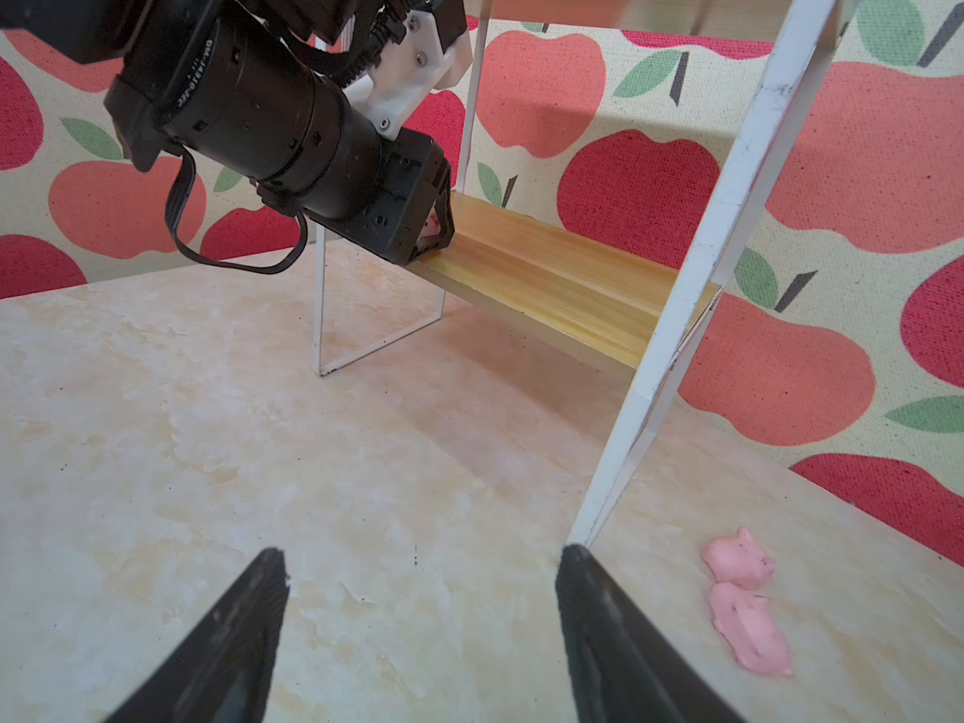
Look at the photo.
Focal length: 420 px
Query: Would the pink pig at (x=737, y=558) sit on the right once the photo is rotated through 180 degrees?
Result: No
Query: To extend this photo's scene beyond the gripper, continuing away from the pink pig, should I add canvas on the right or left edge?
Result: Left
